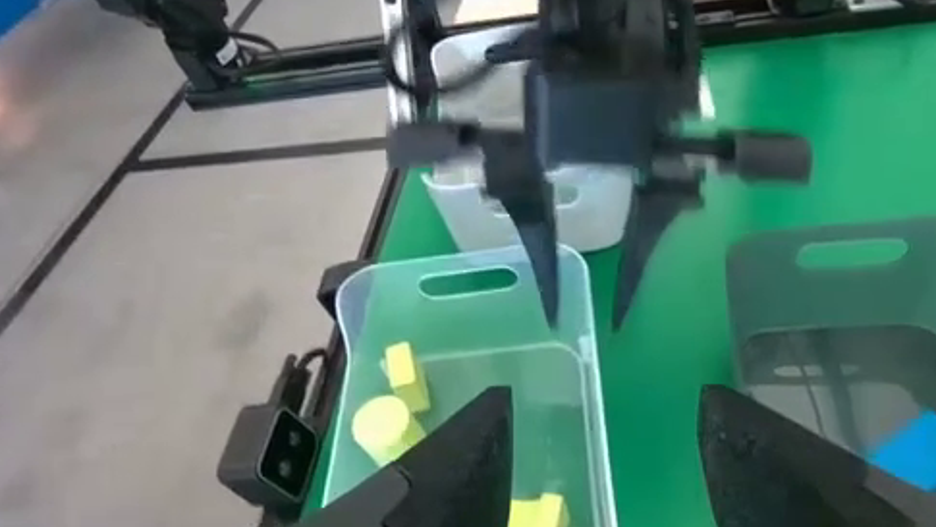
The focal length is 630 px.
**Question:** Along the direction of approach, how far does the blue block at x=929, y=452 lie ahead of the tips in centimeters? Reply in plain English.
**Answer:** Ignoring sideways offset, the blue block at x=929, y=452 is ahead of the fingertips along the approach axis by 15.5 cm.

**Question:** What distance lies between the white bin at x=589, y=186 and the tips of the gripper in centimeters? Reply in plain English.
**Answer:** Right now, the white bin at x=589, y=186 is 28.2 cm from the gripper tips.

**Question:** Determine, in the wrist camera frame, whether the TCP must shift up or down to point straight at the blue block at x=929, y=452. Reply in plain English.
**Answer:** Pointing the TCP at the blue block at x=929, y=452 means moving it in the image down.

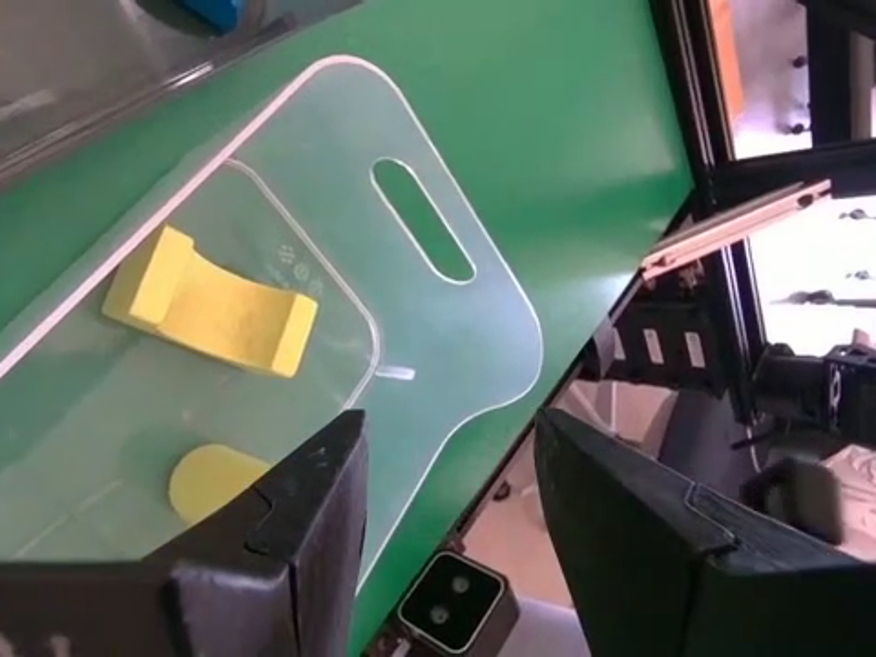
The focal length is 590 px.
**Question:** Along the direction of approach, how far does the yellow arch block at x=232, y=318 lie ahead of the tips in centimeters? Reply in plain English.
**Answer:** Ignoring sideways offset, the yellow arch block at x=232, y=318 is ahead of the fingertips along the approach axis by 9.9 cm.

